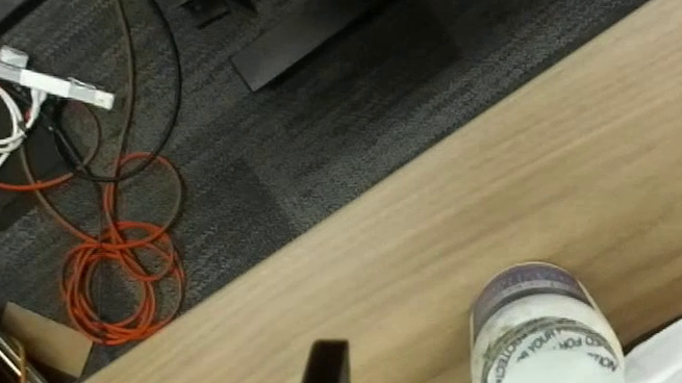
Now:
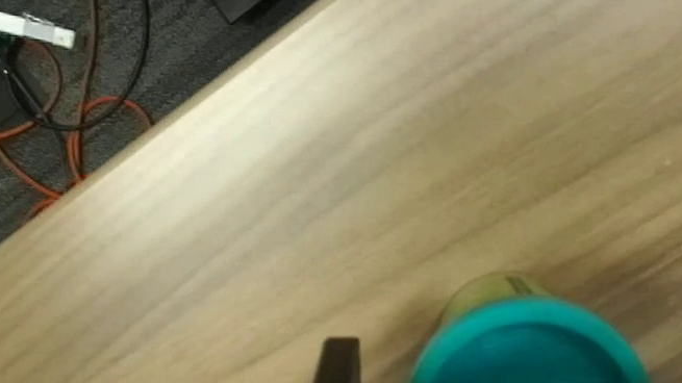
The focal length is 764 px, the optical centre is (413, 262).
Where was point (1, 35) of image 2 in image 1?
[48, 96]
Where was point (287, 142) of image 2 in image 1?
[249, 343]
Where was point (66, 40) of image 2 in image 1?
[106, 102]
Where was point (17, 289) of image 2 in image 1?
out of view
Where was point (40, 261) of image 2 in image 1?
out of view
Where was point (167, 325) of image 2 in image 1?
out of view
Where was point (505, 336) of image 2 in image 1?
out of view
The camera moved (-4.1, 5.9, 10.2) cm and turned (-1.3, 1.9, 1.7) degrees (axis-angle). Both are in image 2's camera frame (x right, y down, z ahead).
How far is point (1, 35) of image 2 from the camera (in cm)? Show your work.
In image 1: (48, 96)
Lens distortion: small
Corrected for the turn = (48, 96) rotated by (1.3, -1.9, -1.7) degrees = (9, 86)
Disparity in y = 86 - 35 = 51 px
Pixels from centre = 86 - 262 = -176 px
Depth = (focal length * move down - pixels from centre * move ahead) / disparity = (764 * 5.9 - (-176) * 10.2) / 51 = (4507.6 - (-1795.2)) / 51 = 6302.8 / 51 = 123.6 cm
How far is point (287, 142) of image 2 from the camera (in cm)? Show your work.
In image 1: (249, 343)
Lens distortion: small
Corrected for the turn = (249, 343) rotated by (1.3, -1.9, -1.7) degrees = (225, 331)
Disparity in y = 331 - 142 = 189 px
Pixels from centre = 331 - 262 = 69 px
Depth = (focal length * move down - pixels from centre * move ahead) / disparity = (764 * 5.9 - 69 * 10.2) / 189 = (4507.6 - 703.8) / 189 = 3803.8 / 189 = 20.1 cm
